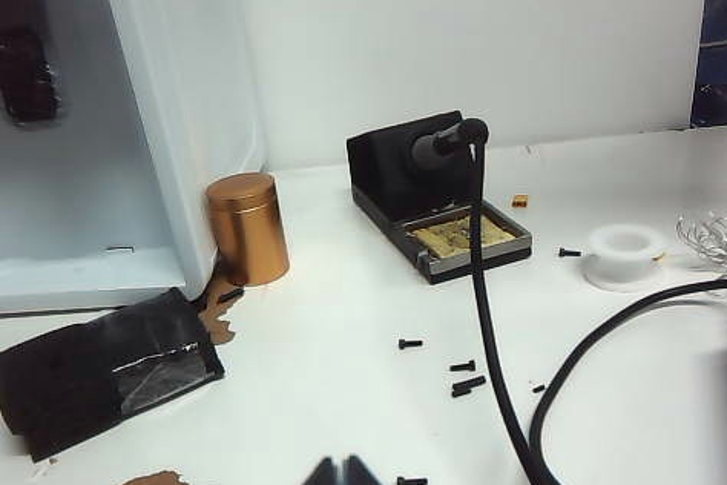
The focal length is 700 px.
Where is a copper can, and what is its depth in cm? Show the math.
Location: (246, 226)
Edges: (237, 176), (257, 286)
Span in pixels = √((257 - 237)² + (286 - 176)²) = 112 px
Actual span ≈ 7.5 cm
Depth = focal length · actual span / span in pixels = 700 · 7.5 / 112 = 46.9 cm
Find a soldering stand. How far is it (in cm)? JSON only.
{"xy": [434, 201], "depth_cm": 51.2}
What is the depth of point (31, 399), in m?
0.354
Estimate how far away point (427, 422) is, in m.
0.337
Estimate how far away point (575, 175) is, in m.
0.556
